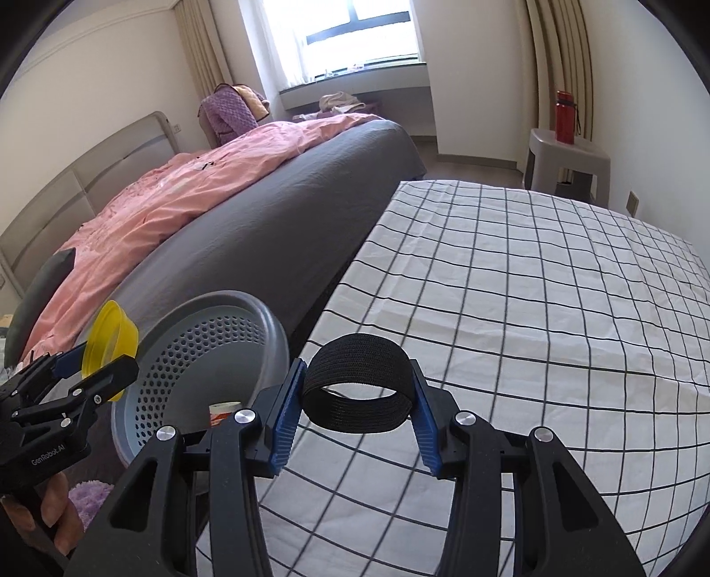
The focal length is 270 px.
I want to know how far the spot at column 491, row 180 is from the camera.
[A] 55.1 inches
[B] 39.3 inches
[A]
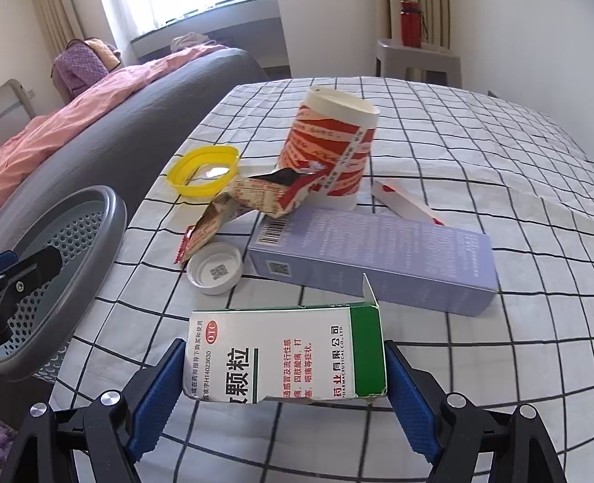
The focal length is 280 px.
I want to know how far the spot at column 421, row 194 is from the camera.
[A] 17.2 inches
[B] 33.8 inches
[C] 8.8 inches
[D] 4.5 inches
[C]
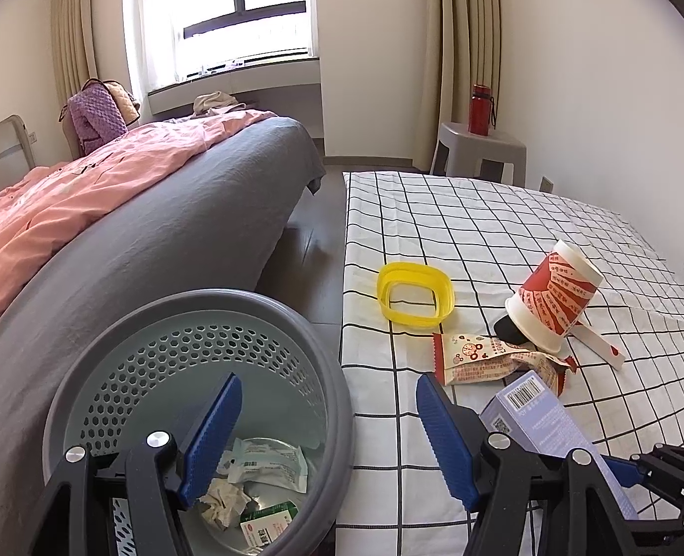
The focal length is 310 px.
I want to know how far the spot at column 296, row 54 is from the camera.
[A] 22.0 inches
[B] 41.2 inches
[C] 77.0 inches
[C]
